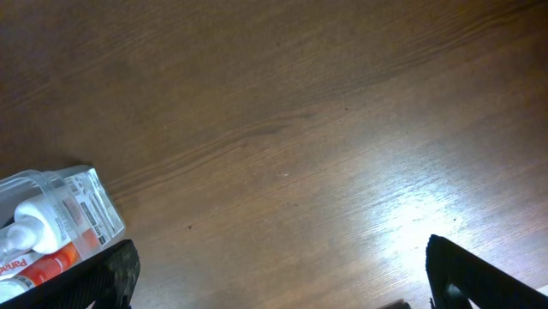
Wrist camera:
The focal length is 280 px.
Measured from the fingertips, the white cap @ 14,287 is 30.1 centimetres away.
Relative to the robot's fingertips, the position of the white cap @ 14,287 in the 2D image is lower.
